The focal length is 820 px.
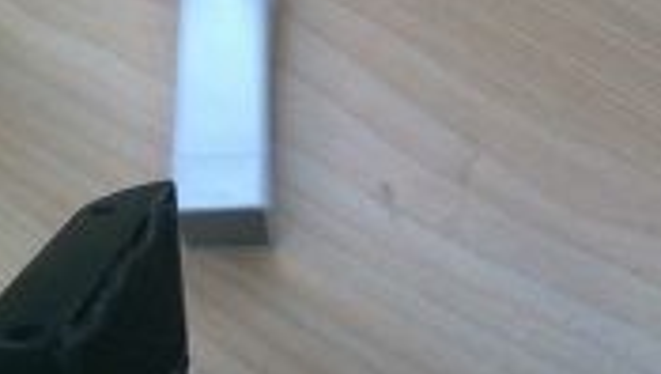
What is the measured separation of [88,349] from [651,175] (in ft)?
0.474

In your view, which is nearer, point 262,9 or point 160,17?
point 262,9

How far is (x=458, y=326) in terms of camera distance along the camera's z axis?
16.3 cm

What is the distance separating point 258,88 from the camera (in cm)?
16.6

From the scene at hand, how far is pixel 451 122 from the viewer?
0.187 meters

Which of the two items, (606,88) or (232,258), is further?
(606,88)

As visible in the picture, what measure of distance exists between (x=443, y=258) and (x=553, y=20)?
0.235 ft

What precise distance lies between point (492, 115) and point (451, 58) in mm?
18

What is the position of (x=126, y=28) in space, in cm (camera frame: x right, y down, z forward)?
(-4.9, -3.8, 19.9)

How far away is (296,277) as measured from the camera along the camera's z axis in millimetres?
168

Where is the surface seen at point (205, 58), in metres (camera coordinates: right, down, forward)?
(-0.025, -0.026, 0.169)

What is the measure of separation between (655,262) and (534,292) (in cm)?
2.7

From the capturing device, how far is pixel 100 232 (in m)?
0.087

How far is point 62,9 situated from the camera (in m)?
0.202

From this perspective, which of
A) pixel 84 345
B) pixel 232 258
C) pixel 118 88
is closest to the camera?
pixel 84 345

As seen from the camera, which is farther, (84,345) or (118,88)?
(118,88)

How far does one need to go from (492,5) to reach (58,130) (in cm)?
10.8

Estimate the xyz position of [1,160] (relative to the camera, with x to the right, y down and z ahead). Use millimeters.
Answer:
(-71, -6, 181)

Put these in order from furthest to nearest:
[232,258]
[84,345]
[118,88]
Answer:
[118,88] → [232,258] → [84,345]

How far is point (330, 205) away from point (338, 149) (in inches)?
0.57

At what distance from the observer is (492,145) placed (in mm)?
184

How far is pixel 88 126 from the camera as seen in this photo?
0.186 meters

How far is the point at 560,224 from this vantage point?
0.174 metres
